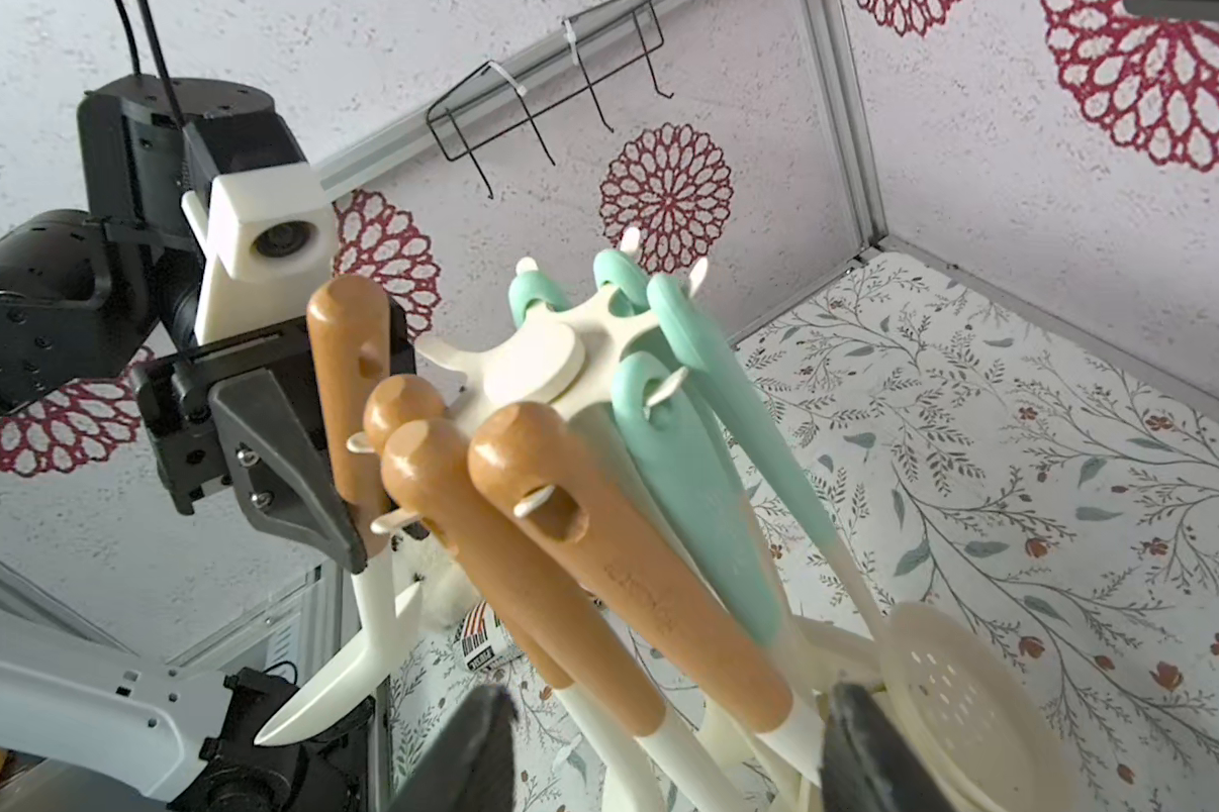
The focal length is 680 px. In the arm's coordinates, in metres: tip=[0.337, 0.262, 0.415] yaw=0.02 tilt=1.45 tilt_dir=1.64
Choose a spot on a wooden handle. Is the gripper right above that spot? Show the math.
Wooden handle: at (448, 510)
Spot straight below the gripper: below the image
Gap right in the image ≈ -0.044 m
Gap up in the image ≈ 0.044 m
Image right, in the arm's axes = (cos(yaw), sin(yaw)) = (cos(0.02), sin(0.02)) = (1.000, 0.020)
Image up, in the arm's axes = (-sin(yaw), cos(yaw)) = (-0.020, 1.000)
Move = gap right * image right + gap up * image up = -0.044 * (1.000, 0.020) + 0.044 * (-0.020, 1.000) = (-0.045, 0.043) m
Goal = tip + move = (0.337, 0.262) + (-0.045, 0.043) = (0.292, 0.305) m
Length of the move = sqrt((-0.045)^2 + 0.043^2) = 0.062 m
Lined up (within 0.02 m)? 0.062 >= 0.02, so no
